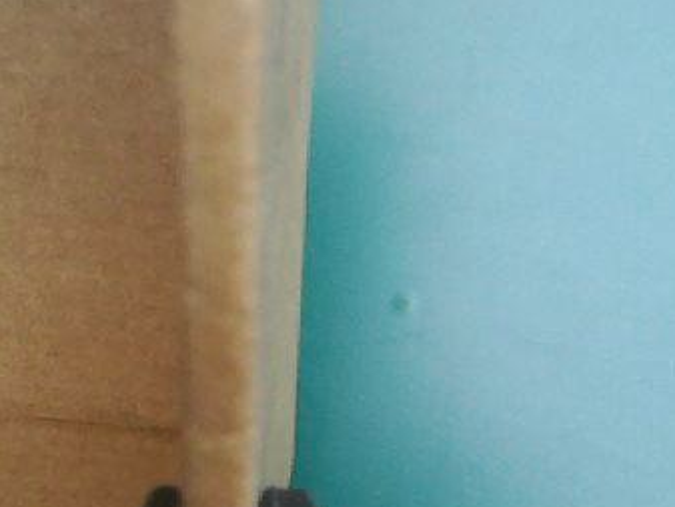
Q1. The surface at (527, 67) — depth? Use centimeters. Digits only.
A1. 24

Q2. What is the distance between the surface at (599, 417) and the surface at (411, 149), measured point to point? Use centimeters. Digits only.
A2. 7

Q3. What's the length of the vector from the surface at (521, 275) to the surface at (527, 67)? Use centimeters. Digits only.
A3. 5

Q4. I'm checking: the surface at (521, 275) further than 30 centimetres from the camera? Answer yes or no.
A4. no

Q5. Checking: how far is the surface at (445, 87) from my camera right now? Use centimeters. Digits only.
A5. 24

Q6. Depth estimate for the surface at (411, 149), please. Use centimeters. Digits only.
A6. 24

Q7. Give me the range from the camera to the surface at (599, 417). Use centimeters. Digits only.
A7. 22

